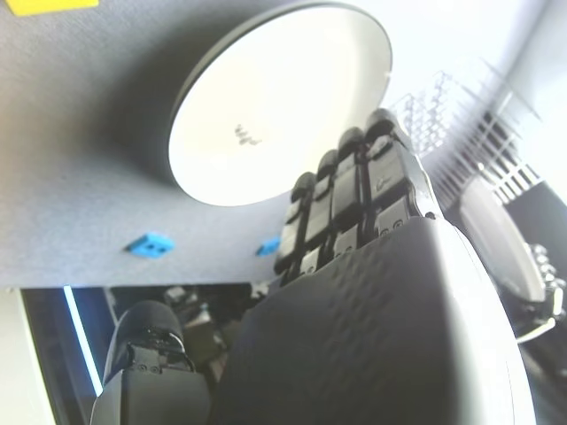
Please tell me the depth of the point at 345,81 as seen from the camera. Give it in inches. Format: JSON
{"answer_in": 9.8}

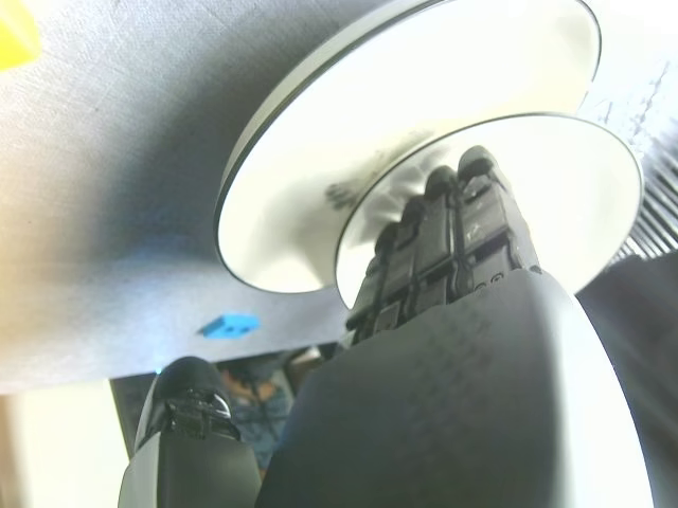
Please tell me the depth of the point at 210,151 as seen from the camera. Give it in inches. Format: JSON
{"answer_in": 5.0}

